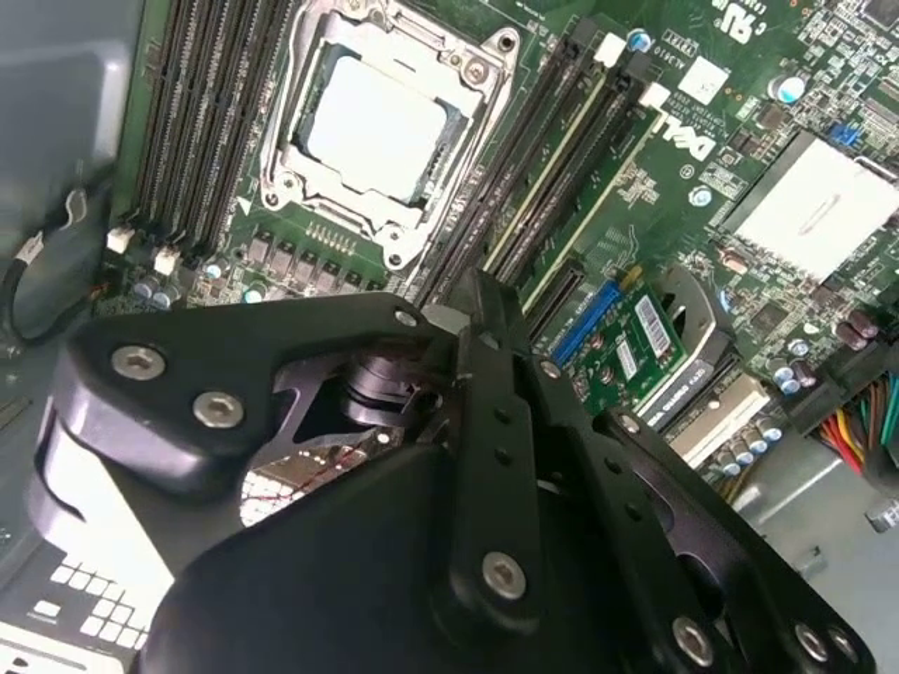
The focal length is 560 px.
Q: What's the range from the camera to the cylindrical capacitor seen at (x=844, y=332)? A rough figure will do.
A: Looking through the camera, the cylindrical capacitor seen at (x=844, y=332) is about 235 millimetres away.
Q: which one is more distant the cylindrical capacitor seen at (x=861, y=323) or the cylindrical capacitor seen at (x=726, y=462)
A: Comparing the cylindrical capacitor seen at (x=861, y=323) with the cylindrical capacitor seen at (x=726, y=462), the object at greater depth is the cylindrical capacitor seen at (x=726, y=462).
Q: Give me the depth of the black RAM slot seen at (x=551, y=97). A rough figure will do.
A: The z-distance from the camera to the black RAM slot seen at (x=551, y=97) is 198 millimetres.
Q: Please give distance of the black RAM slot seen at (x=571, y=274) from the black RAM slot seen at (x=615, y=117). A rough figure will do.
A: The segment joining the black RAM slot seen at (x=571, y=274) and the black RAM slot seen at (x=615, y=117) has a length of 61 millimetres.
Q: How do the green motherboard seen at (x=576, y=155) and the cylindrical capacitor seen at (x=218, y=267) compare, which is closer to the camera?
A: From the camera's viewpoint, the closer of the green motherboard seen at (x=576, y=155) and the cylindrical capacitor seen at (x=218, y=267) is the green motherboard.
